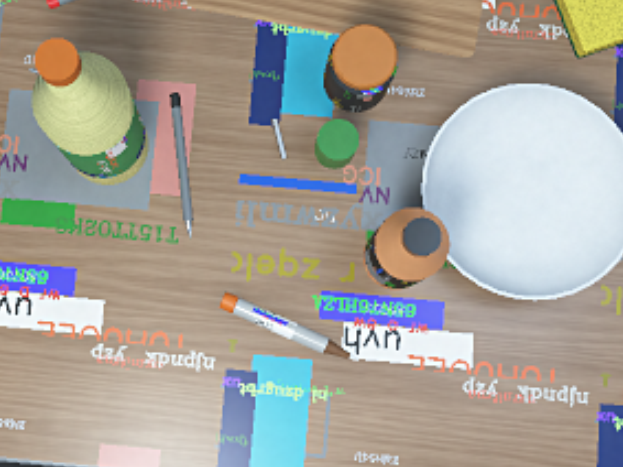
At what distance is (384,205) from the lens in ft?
3.57

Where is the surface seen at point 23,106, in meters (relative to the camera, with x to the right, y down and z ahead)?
(-0.271, -0.119, 1.079)

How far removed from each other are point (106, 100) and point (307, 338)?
0.31m

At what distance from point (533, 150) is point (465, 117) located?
7.8 centimetres

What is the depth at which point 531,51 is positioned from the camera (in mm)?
1112

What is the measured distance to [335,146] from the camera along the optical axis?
3.424ft

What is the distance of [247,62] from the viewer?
1096 millimetres

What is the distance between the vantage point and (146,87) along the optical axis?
3.569 ft

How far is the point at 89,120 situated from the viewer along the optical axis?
2.836 ft

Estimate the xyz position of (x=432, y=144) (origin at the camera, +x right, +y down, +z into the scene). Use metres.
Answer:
(0.108, -0.080, 1.047)

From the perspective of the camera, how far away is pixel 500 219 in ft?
3.57

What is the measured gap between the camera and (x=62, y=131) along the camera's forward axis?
875mm

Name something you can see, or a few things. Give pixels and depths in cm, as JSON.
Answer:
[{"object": "jar", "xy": [359, 67], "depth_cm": 100.4}, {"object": "bottle", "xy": [406, 247], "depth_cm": 91.9}, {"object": "cylinder", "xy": [335, 144], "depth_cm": 104.4}]
